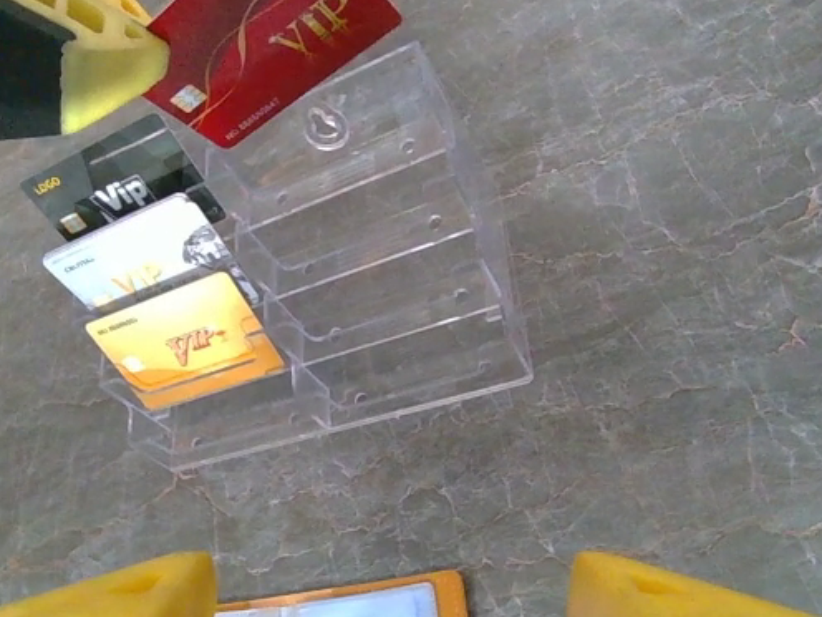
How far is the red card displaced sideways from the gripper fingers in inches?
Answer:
left: 1.4
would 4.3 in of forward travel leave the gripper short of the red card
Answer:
yes
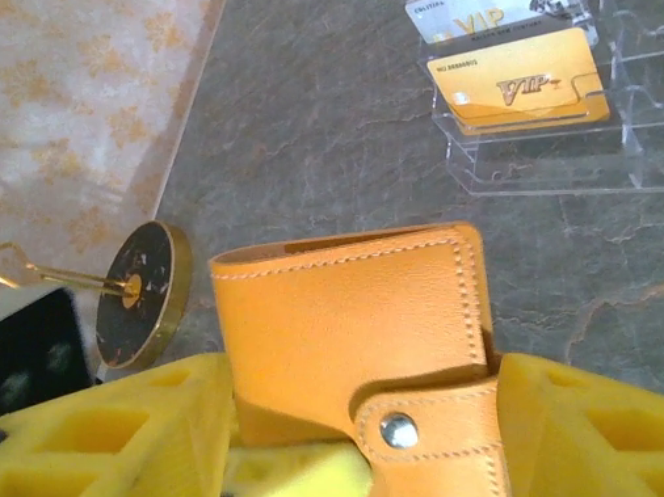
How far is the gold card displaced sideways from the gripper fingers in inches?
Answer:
right: 3.5
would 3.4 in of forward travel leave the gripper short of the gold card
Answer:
yes
